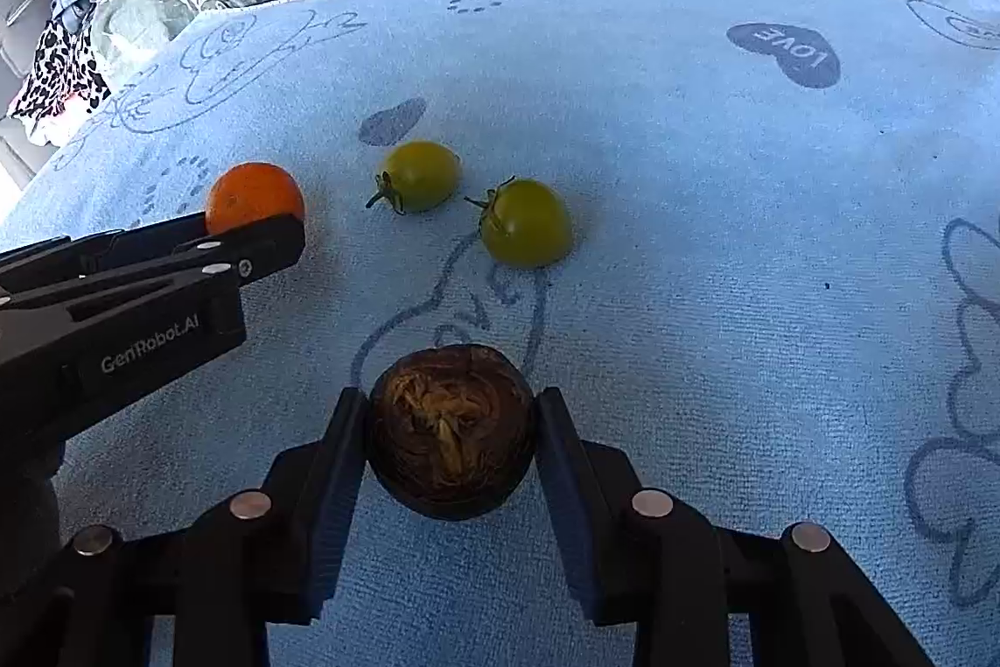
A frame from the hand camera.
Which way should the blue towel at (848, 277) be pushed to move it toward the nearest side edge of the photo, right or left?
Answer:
right
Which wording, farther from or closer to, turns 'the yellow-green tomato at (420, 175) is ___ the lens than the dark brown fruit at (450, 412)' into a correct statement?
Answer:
farther from
